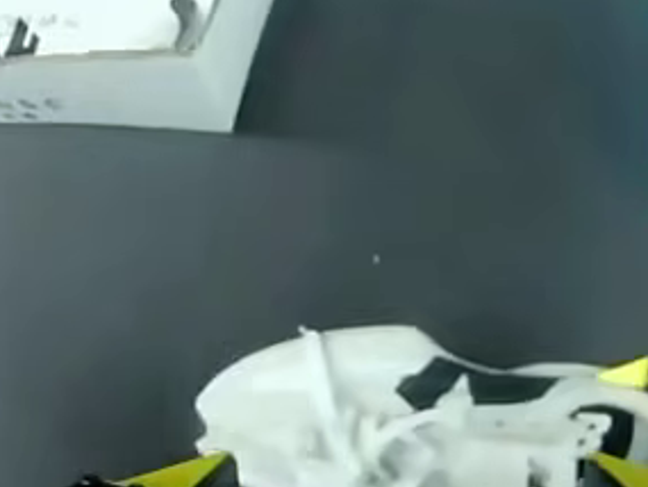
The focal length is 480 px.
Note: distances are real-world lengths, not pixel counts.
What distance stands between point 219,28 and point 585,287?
291 mm

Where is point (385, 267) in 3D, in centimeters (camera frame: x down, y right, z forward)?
(1.5, 4.0, 30.8)

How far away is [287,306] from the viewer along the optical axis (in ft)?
1.008

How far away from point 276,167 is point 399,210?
0.088 meters

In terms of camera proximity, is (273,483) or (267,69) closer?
(273,483)

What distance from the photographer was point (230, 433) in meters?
0.241

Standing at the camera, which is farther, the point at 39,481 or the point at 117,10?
the point at 117,10

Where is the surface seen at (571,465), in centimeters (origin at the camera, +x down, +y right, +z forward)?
(9.7, 10.6, 17.3)

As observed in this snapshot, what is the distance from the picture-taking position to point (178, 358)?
30.5cm

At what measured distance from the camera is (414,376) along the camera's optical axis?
243 millimetres

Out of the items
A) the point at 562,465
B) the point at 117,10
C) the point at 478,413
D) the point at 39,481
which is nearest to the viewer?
the point at 562,465

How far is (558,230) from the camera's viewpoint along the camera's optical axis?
0.307m

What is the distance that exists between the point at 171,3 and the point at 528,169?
0.306 meters

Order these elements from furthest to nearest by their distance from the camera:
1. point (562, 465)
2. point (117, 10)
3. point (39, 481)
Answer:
point (117, 10) → point (39, 481) → point (562, 465)

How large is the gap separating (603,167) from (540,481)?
242mm

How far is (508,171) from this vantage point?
315mm

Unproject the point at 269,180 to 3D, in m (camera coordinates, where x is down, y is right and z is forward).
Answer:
(-0.042, -0.037, 0.322)

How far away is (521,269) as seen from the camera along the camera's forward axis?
303mm

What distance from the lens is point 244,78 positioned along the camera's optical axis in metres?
0.329

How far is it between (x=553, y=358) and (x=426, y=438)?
0.455 feet

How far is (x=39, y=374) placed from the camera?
1.013ft

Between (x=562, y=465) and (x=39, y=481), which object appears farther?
(x=39, y=481)

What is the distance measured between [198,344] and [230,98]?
163mm
